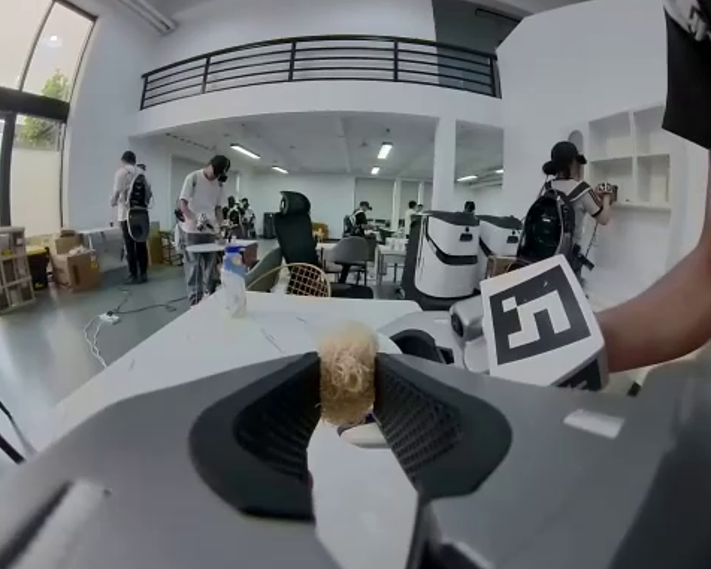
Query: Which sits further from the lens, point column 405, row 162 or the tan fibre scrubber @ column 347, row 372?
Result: The more distant is point column 405, row 162.
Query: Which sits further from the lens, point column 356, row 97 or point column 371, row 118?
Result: The more distant is point column 371, row 118.
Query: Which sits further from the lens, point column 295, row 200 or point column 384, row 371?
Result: The more distant is point column 295, row 200.
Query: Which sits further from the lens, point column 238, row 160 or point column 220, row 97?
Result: The more distant is point column 238, row 160.
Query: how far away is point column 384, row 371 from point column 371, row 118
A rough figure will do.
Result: Around 3.5 m.
